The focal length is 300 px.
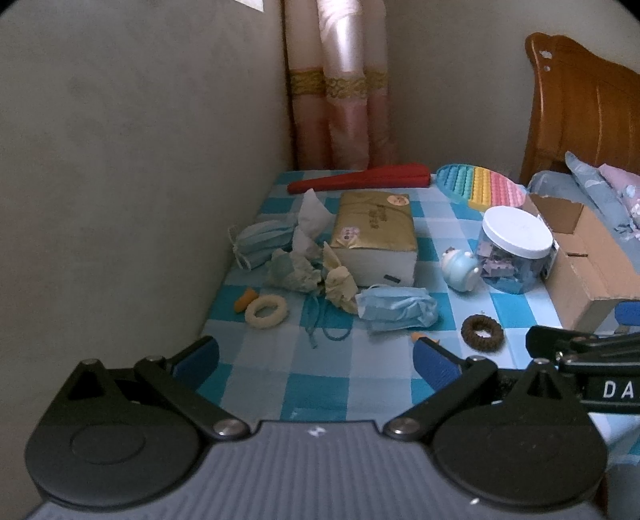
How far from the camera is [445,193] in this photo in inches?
20.37

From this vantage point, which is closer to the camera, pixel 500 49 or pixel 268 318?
pixel 268 318

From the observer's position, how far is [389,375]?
25.8cm

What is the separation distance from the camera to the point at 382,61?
1.933 feet

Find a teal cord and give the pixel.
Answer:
(319,318)

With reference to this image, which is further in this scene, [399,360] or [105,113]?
[399,360]

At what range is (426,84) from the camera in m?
0.988

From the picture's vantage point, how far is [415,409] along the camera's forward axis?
67 mm

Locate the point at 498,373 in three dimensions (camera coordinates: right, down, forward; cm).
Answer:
(6.2, 3.6, 8.5)

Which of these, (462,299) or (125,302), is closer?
(125,302)

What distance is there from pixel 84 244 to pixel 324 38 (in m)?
0.617

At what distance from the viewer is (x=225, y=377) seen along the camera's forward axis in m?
0.265

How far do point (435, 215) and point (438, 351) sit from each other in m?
0.395

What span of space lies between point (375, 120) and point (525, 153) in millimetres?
923

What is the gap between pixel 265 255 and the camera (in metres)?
0.384

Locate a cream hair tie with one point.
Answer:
(265, 312)

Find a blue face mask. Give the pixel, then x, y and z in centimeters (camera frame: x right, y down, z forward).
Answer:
[397,308], at (7.6, 3.8, 28.1)

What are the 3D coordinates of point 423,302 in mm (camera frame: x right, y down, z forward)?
(105, 33, 283)

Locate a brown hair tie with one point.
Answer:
(482, 333)

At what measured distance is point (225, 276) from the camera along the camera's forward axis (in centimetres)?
38.0

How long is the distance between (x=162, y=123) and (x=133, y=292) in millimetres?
148
